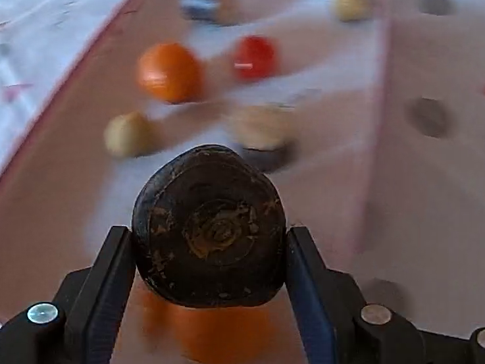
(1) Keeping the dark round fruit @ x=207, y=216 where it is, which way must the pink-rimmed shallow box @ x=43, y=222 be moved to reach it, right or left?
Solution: right
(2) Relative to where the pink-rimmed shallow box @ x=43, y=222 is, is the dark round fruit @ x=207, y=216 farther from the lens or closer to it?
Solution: closer
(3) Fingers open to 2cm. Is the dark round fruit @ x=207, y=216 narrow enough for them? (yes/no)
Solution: no
